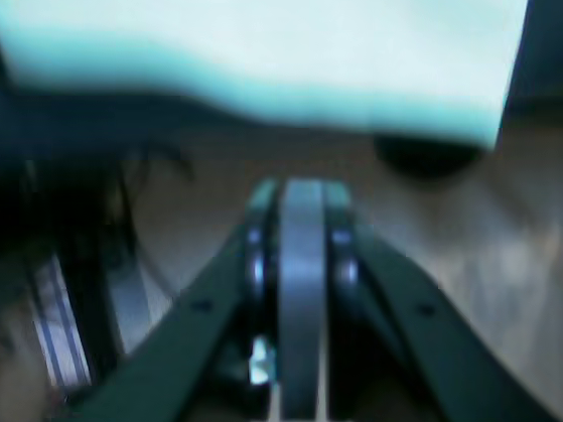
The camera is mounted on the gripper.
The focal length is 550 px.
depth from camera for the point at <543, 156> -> 100.0 cm
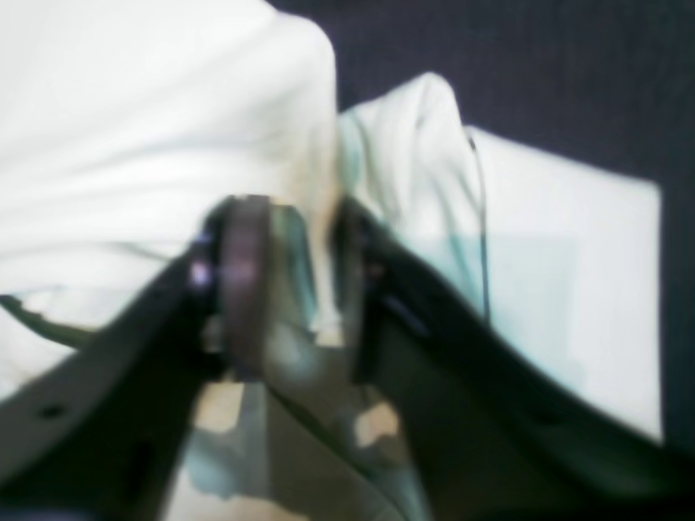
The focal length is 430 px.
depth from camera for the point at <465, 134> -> 12.2 cm
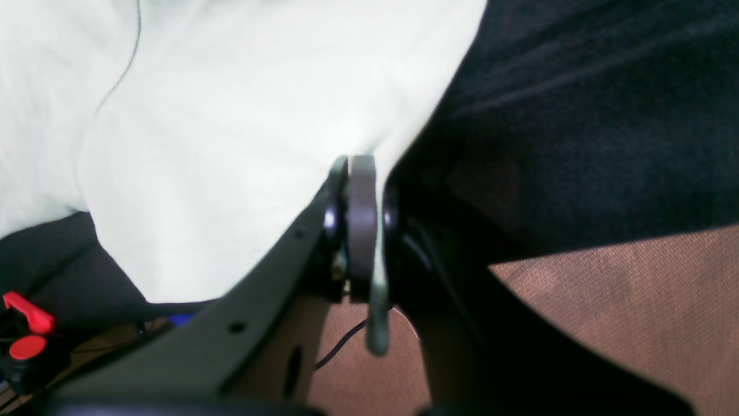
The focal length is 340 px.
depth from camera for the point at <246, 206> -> 14.0 cm
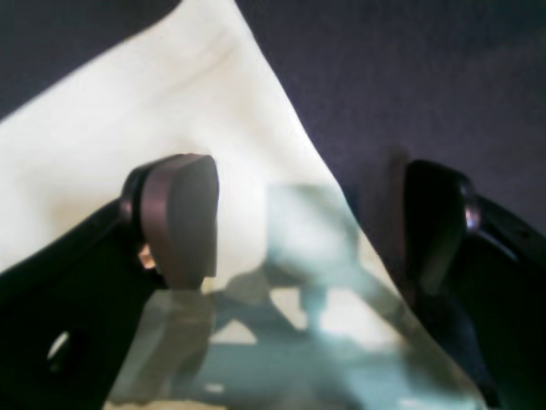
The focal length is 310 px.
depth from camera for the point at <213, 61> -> 11.2 cm
